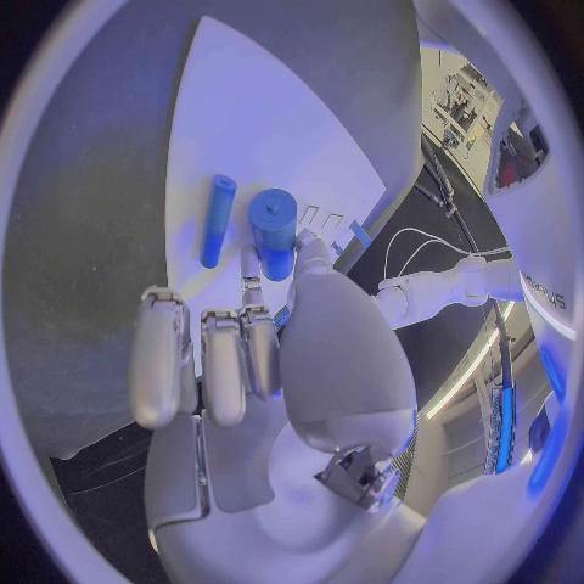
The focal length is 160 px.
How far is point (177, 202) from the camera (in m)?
0.074
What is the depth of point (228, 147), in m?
0.073
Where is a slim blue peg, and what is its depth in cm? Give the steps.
Location: (217, 219)
Edge pixels: (209, 268), (225, 177)
Apparent size = √((225 - 209)² + (268 - 177)²) = 92 px
Real size ≈ 5.0 cm
Depth = focal length · real size / apparent size = 160 · 5.0 / 92 = 8.7 cm
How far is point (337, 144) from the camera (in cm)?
12.3
